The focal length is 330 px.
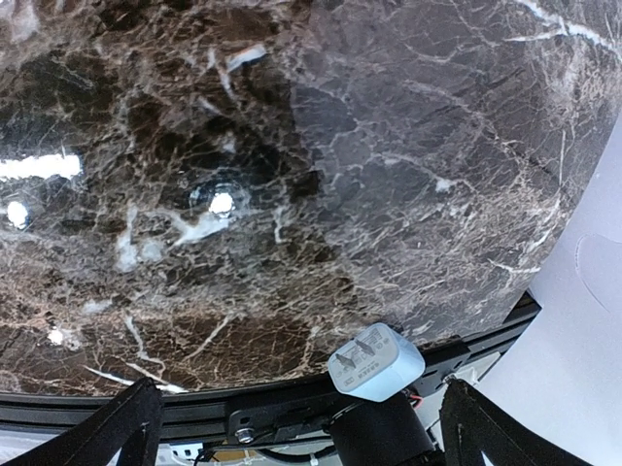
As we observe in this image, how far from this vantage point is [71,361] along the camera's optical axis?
0.400 feet

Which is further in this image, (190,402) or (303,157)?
(190,402)

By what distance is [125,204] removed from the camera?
9.1 centimetres

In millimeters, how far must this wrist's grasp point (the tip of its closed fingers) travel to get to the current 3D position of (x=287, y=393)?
109

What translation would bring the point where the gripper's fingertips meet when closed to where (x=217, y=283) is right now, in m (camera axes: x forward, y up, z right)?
(0.029, 0.033, -0.032)

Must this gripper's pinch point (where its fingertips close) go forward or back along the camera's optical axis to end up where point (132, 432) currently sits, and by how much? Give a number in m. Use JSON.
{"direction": "back", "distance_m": 0.021}

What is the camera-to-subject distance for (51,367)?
120 mm

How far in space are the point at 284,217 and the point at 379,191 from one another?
3.7cm

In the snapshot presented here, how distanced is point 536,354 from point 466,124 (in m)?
0.326

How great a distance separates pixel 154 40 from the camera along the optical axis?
2.67 inches

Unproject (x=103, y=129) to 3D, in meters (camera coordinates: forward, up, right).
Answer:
(0.076, 0.028, -0.054)

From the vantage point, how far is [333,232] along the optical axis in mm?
125

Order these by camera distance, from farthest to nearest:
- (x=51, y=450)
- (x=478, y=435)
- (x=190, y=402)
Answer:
1. (x=190, y=402)
2. (x=478, y=435)
3. (x=51, y=450)

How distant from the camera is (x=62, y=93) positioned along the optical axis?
6.6 cm

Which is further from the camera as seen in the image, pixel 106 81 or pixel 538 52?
pixel 538 52

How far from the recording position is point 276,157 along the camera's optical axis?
0.099m

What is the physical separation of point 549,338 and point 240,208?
0.359 meters

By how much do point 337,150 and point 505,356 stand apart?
1.225 feet

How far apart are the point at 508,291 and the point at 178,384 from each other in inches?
9.34

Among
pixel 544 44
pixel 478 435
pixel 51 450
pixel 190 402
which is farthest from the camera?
pixel 190 402

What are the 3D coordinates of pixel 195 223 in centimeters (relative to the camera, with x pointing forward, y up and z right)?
(10.4, 0.3, -3.4)

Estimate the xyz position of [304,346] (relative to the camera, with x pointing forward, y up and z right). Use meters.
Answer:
(0.166, -0.058, 0.001)

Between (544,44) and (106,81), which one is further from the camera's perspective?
(544,44)

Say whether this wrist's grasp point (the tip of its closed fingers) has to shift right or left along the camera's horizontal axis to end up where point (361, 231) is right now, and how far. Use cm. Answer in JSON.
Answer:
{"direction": "right", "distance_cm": 2.3}

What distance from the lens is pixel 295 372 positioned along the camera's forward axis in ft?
0.593

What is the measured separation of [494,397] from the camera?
0.352 meters

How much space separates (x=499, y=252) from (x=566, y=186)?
0.220 feet
